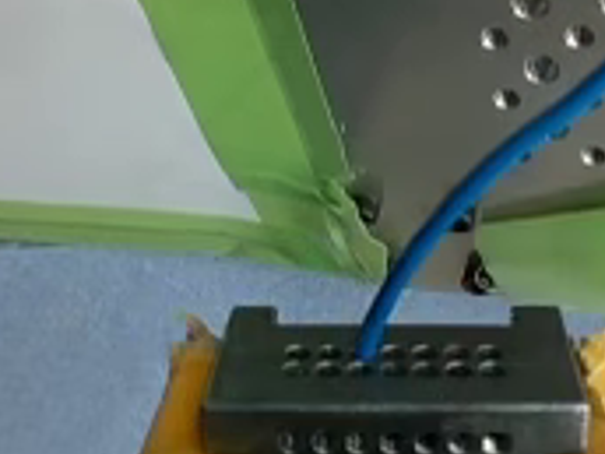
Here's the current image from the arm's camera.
The camera is separated from pixel (163, 79) by 30.8 cm.
As the crow flies, pixel (124, 311) to pixel (603, 283) is 20.3 cm.
Checking pixel (469, 121) against pixel (124, 311), the farther from the camera turns out to be pixel (124, 311).
Comparing pixel (578, 216) with pixel (561, 19), the object at greater depth is pixel (578, 216).
